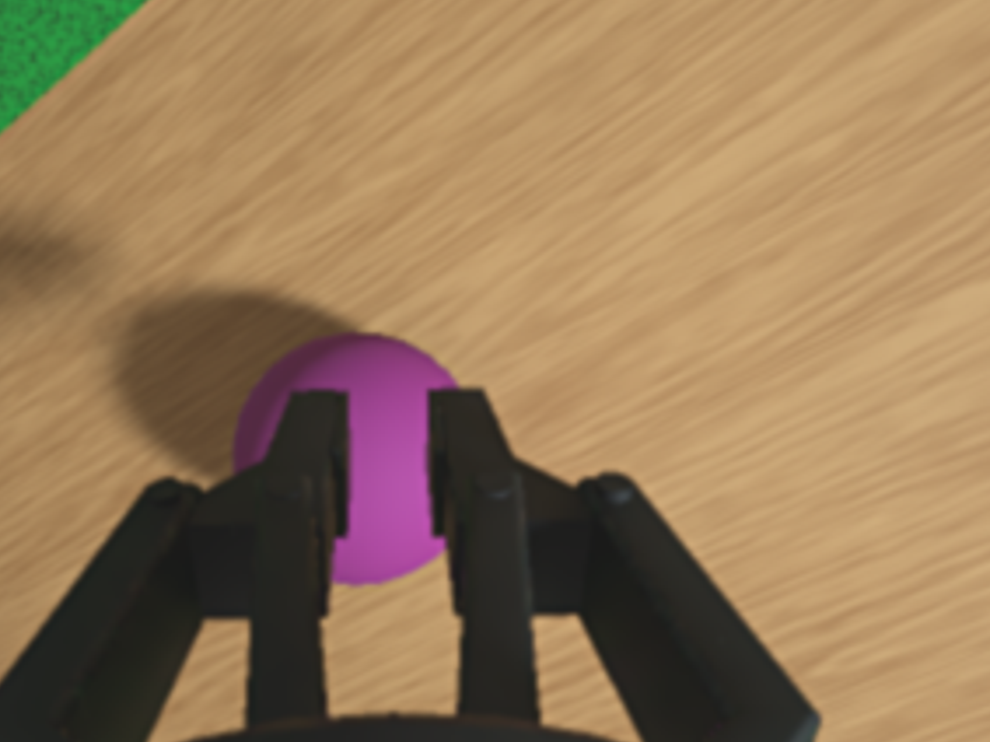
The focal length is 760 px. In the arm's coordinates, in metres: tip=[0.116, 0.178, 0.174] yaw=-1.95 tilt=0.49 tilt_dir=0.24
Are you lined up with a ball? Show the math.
Ball: pixel (376, 442)
Spot straight below the gripper: (499, 360)
Error right in the image ≈ -0.020 m
Error up in the image ≈ -0.014 m
Image right, in the arm's axes = (cos(yaw), sin(yaw)) = (cos(-1.95), sin(-1.95)) = (-0.370, -0.929)
Image up, in the arm's axes = (-sin(yaw), cos(yaw)) = (0.929, -0.370)
Move = error right · image right + error up · image up = -0.020 · (-0.370, -0.929) + (-0.014) · (0.929, -0.370) = (-0.006, 0.024) m
Goal = tip + move = (0.116, 0.178) + (-0.006, 0.024) = (0.110, 0.202) m
Distance to move = √((-0.006)² + 0.024²) = 0.025 m
Lined up (within 0.02 m)? 0.025 ≥ 0.02, so no
